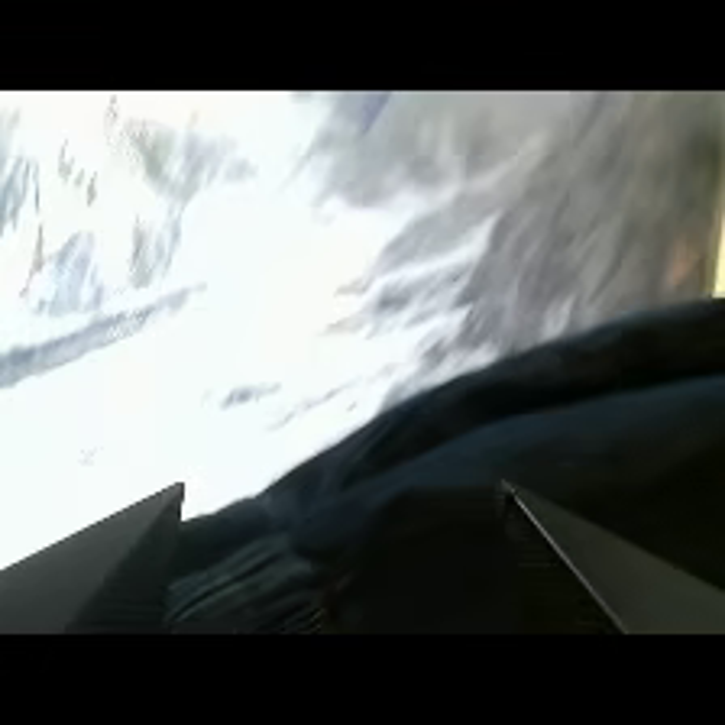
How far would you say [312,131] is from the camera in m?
0.310

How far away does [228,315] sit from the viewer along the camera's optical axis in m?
0.300

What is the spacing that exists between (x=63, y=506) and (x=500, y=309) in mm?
195

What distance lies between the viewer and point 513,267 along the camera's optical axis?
34.1 cm

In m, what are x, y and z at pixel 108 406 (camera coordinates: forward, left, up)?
(0.281, 0.083, -0.011)

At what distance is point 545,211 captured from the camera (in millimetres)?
345

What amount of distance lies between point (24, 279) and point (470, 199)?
0.181m

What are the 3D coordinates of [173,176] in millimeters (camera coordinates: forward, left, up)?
(294, 62, 75)

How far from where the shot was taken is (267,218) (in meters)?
0.302

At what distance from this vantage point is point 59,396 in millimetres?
276

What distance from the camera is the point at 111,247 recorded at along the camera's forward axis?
0.287 meters

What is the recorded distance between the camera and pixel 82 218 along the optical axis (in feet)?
0.933

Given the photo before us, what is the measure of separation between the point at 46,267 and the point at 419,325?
0.483 ft

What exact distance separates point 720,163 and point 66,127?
1.018 feet

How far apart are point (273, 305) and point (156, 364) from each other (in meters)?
0.051

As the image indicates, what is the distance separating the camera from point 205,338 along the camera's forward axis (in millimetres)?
296

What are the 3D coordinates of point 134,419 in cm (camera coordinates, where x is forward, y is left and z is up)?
(28.4, 7.4, -1.6)

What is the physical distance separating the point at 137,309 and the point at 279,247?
0.060m
